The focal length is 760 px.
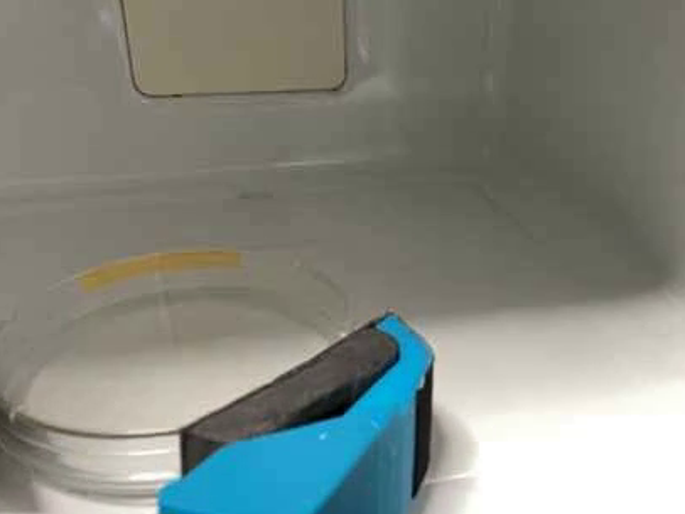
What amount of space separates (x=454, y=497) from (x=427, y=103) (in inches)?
9.61

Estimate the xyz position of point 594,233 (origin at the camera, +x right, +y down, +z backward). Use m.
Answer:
(0.101, -0.009, -0.298)

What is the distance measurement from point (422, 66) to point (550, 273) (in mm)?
146

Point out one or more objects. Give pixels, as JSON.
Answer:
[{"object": "clear round plastic petri dish", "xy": [147, 381]}, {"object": "white plastic incubator", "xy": [618, 128]}]

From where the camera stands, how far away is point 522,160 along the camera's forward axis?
0.364m

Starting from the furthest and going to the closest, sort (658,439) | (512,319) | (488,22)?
(488,22)
(512,319)
(658,439)

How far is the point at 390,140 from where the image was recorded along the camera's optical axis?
0.385 m

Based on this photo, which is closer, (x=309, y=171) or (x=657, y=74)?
(x=657, y=74)

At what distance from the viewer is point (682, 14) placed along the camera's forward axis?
241 millimetres

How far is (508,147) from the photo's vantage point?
377 millimetres

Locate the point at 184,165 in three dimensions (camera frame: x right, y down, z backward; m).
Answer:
(-0.077, -0.044, -0.378)

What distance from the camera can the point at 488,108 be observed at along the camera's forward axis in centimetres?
38.2

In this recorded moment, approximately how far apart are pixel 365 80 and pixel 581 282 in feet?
0.526

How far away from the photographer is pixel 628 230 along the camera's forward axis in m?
0.282

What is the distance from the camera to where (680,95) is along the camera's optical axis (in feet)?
0.805

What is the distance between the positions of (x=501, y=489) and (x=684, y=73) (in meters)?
0.150

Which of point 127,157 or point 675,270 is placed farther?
point 127,157

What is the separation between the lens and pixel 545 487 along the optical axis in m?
0.178
